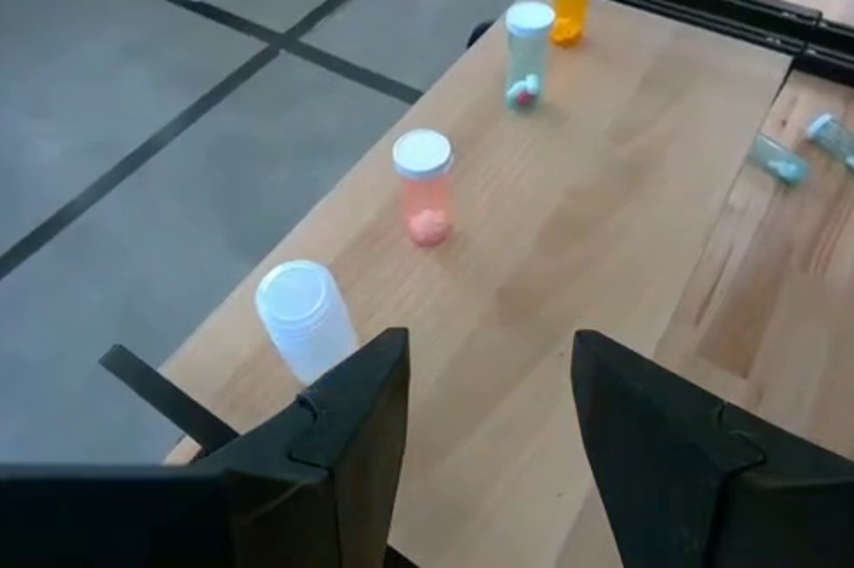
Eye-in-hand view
Q1. Would advancing the gripper 8.4 cm along its pointing direction leave the fingertips short of the point level with the pink-red medicine bottle at pixel (420,155)? Reply YES or NO.
A1. YES

Q2. Answer right or left: which side of the white bottle at pixel (300,305) is the gripper on in the image?
A2. Right

Q3. Is the pink-red medicine bottle at pixel (420,155) to the left or right of the gripper in the image?
A3. Left

Q4. in the picture, is the pink-red medicine bottle at pixel (420,155) down or up relative to the white bottle at pixel (300,305)?
A4. Up

